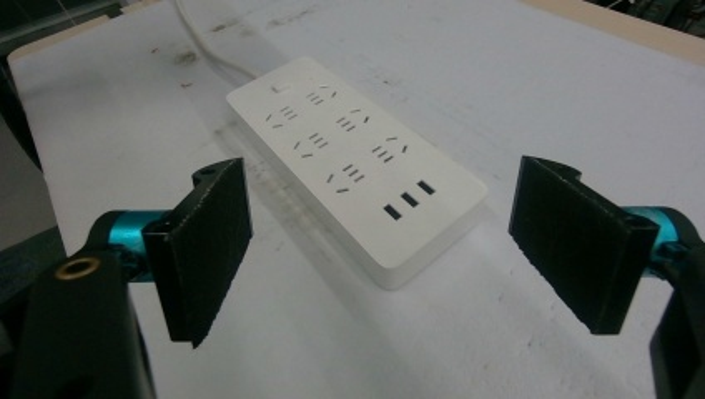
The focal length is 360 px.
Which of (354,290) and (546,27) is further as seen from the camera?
(546,27)

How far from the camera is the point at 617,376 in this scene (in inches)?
7.02

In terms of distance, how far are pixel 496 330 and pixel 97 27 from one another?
1.944ft

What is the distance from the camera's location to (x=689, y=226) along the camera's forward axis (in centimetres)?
8.0

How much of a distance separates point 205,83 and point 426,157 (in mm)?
260

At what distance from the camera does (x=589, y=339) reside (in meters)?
0.19

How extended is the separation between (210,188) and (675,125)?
1.120 feet

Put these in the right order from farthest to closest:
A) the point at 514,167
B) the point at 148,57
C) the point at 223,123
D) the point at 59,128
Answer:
the point at 148,57 > the point at 59,128 > the point at 223,123 > the point at 514,167

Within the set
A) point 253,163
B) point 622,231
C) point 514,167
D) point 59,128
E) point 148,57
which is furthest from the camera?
point 148,57

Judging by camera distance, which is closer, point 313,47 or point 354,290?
point 354,290

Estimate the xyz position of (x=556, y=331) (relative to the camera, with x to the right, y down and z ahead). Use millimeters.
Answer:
(110, 72, 194)

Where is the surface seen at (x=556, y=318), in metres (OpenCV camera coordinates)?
(0.113, 0.066, 0.198)

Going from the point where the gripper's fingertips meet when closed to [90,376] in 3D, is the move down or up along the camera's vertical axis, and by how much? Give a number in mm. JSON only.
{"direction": "down", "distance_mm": 16}

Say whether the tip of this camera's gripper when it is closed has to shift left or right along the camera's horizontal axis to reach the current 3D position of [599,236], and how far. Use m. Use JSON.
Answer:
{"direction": "right", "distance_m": 0.045}

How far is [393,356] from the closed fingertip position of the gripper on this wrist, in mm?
115

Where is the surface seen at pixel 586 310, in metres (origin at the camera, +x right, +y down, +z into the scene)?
(0.054, 0.026, 0.083)

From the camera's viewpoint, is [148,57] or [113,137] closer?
[113,137]

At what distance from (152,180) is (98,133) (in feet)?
0.33

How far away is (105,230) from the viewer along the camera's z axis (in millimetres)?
81

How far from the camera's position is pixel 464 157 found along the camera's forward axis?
27.7cm

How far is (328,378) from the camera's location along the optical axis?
0.629 feet

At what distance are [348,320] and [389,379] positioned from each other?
3.9 cm

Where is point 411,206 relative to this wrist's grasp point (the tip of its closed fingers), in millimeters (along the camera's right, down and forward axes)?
(27, -2, 105)

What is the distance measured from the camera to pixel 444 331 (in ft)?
0.66

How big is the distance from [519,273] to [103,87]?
44.4cm

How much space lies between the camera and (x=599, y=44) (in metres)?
0.35

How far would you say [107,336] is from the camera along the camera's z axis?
2.06 inches
